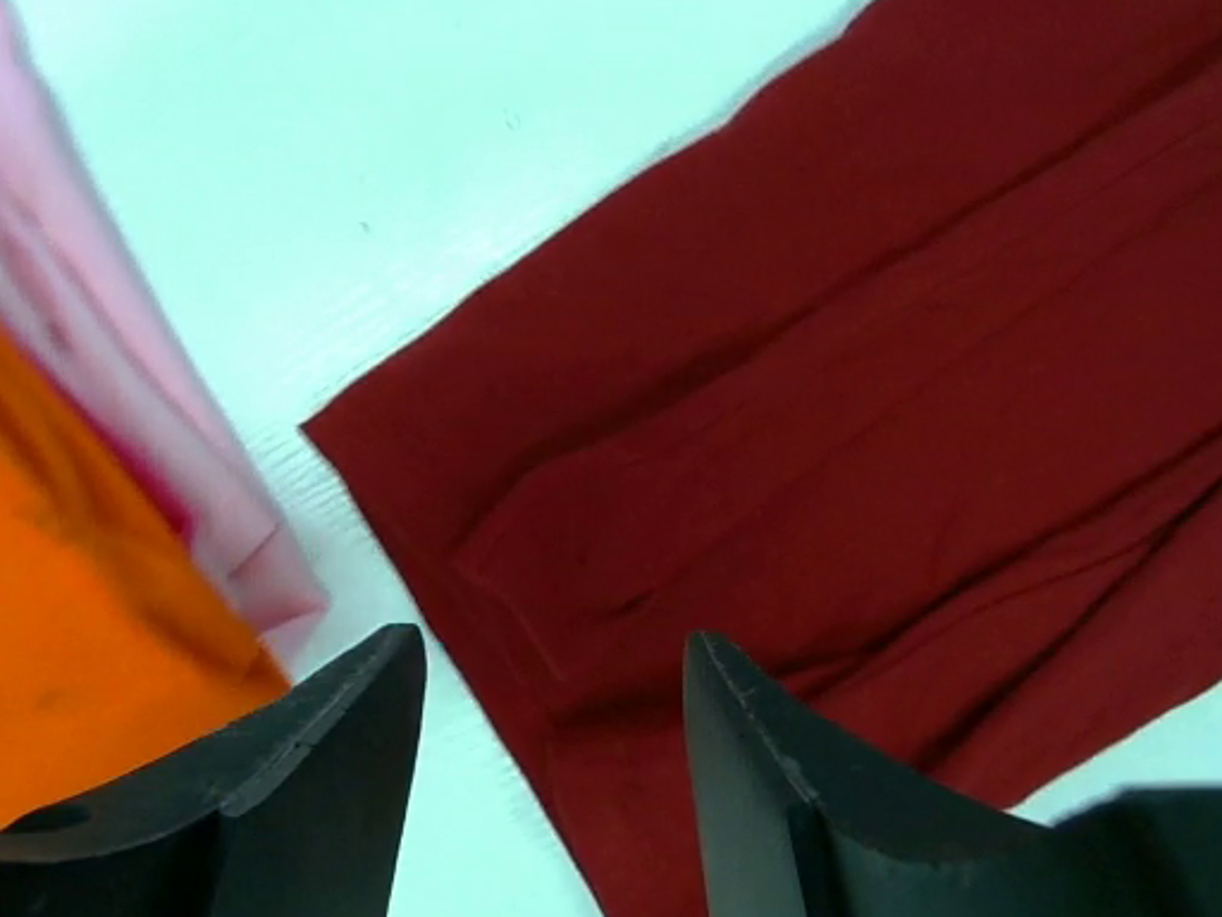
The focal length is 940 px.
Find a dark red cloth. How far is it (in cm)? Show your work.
Location: (943, 390)
Endpoints: (760, 94), (1149, 718)
Size in pixels = sqrt((1149 - 760)**2 + (718 - 94)**2) = 735 px
Real size ~ 22.3 cm
Distance = focal length * real size / size in pixels = 940 * 22.3 / 735 = 28.5 cm
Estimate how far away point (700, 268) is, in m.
0.26
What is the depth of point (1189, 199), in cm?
26.3
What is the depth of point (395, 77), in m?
0.26
